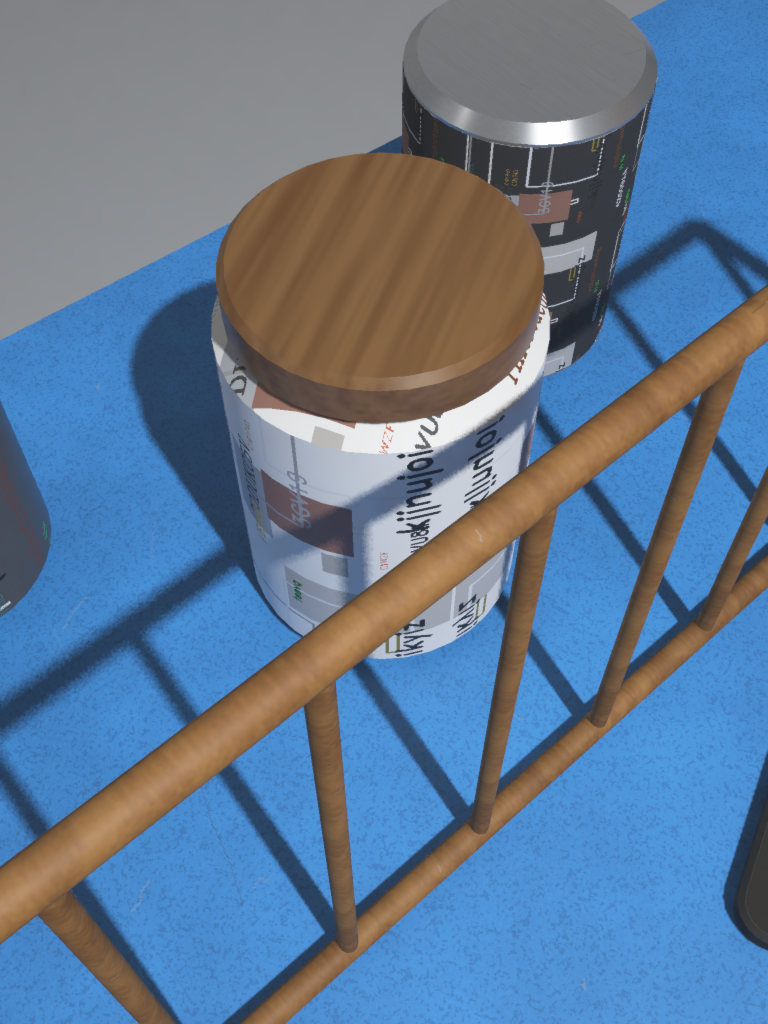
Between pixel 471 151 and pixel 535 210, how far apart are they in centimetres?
2.7

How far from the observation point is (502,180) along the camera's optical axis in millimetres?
336

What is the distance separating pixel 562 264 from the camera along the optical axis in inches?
14.38

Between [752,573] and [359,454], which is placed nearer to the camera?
[359,454]

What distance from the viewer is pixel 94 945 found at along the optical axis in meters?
0.174

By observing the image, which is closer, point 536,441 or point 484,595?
point 484,595

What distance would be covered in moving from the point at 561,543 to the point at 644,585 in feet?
0.363

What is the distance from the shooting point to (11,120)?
59.53 inches

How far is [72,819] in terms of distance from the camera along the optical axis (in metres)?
0.152

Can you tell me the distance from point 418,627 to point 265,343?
112mm

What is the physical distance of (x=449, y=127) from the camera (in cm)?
33.1

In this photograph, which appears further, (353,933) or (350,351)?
(353,933)

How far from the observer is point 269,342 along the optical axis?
0.839 feet

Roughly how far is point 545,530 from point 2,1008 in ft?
0.680

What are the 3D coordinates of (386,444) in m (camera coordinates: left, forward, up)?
(-0.001, 0.264, 0.015)

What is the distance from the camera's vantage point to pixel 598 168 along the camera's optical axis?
33.8 centimetres

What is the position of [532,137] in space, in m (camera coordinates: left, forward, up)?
(-0.041, 0.324, 0.103)
